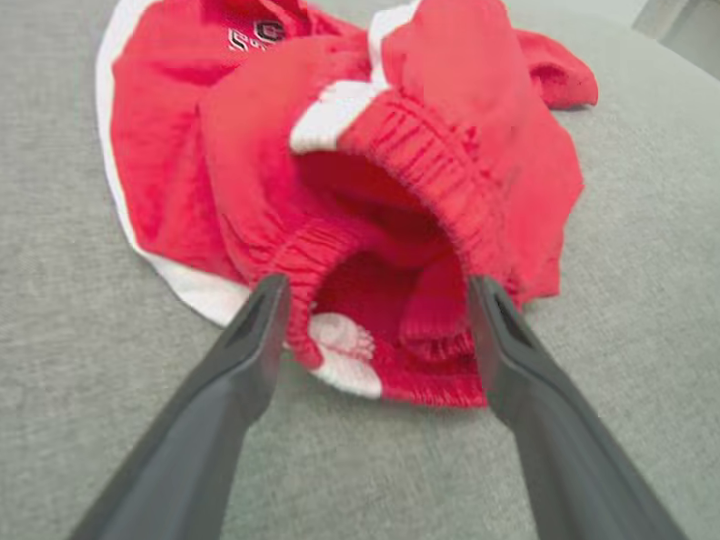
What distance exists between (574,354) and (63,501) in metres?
0.17

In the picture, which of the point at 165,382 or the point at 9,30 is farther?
the point at 9,30

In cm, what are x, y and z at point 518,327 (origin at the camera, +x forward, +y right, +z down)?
(8.6, 3.1, 1.1)

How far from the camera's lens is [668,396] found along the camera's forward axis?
17.3cm

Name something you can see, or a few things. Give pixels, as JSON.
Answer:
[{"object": "bunched band", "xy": [375, 378]}, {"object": "elastic waistband", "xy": [412, 224]}]

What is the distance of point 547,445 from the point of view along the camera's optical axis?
0.07 meters

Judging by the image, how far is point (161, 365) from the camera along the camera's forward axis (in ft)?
0.41

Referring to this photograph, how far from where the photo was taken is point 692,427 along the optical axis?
0.17 m

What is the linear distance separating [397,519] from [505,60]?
0.15 meters

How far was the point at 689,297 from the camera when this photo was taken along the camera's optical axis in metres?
0.21

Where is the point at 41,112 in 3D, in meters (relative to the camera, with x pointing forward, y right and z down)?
(0.167, -0.122, -0.061)

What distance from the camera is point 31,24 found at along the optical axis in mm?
202

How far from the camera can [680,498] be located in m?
0.15

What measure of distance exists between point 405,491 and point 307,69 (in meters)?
0.14

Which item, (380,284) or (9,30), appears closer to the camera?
(380,284)

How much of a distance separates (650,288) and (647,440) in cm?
7.6

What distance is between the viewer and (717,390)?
183mm

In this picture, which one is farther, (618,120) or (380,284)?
(618,120)
